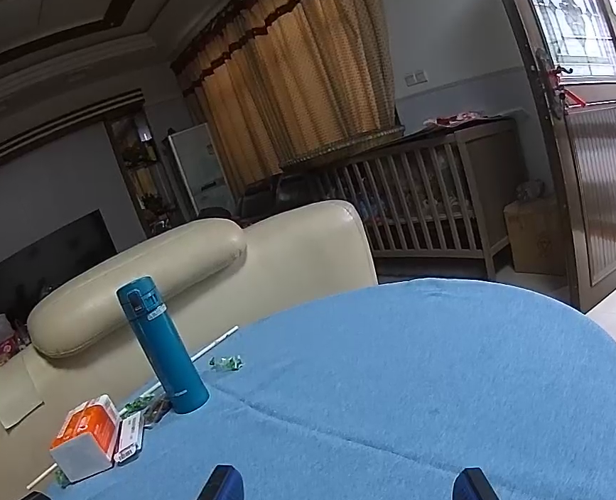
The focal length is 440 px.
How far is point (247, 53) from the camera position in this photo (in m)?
3.582

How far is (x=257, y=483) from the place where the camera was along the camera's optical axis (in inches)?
15.71

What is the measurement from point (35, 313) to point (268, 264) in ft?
1.712

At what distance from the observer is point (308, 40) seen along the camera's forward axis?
121.11 inches

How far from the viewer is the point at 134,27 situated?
358.0 centimetres

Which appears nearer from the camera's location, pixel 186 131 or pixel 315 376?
pixel 315 376

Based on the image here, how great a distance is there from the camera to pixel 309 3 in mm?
2898

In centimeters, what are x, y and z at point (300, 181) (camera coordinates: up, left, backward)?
(47.5, 5.2, -298.6)

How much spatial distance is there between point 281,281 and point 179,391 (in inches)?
17.30

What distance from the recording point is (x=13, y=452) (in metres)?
0.620

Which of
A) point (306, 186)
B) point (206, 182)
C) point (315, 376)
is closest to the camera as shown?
point (315, 376)

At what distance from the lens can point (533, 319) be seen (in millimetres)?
532

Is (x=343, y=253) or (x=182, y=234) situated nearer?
(x=182, y=234)

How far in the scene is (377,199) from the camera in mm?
2443

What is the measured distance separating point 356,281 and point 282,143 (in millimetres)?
2805

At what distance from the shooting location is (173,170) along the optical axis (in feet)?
14.113

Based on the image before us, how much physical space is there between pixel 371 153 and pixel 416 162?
0.921ft

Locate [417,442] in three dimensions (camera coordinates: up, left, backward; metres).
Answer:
(-0.183, -0.105, -0.379)

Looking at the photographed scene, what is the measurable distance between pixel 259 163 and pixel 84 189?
5.707 ft

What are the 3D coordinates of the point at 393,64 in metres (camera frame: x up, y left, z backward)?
(1.276, -0.533, -2.715)

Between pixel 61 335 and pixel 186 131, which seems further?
pixel 186 131

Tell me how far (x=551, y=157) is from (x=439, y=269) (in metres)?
1.022

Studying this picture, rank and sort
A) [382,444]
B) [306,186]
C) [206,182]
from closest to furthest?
[382,444], [306,186], [206,182]
